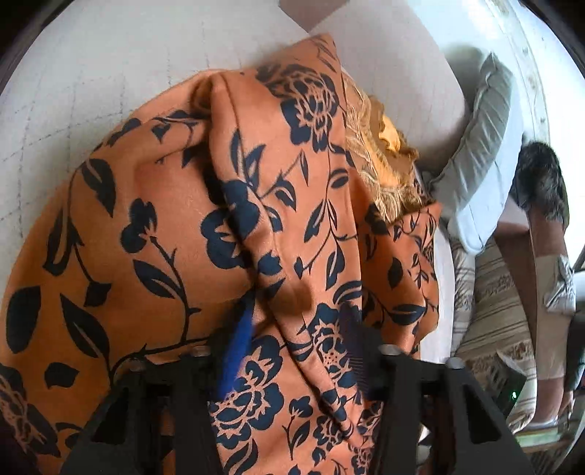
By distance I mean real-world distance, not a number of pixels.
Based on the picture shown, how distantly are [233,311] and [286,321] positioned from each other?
2.3 centimetres

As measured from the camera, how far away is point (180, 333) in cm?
7.4

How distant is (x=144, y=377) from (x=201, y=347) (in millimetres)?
25

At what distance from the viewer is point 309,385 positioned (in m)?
0.10

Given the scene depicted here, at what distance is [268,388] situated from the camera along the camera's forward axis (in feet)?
0.29

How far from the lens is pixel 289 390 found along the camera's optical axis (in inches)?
3.73

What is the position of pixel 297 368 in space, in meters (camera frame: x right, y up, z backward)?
(0.003, -0.061, -0.098)

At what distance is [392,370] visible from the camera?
0.198 ft

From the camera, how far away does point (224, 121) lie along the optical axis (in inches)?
3.13

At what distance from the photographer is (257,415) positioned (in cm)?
8.4

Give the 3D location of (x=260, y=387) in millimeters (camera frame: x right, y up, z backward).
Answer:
(-14, -66, -87)

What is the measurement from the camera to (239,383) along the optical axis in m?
0.08

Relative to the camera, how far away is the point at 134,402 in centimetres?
4.1

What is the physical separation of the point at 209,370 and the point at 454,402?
3.06 inches

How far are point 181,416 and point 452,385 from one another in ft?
0.26

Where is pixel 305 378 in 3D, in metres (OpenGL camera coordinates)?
(0.007, -0.069, -0.101)
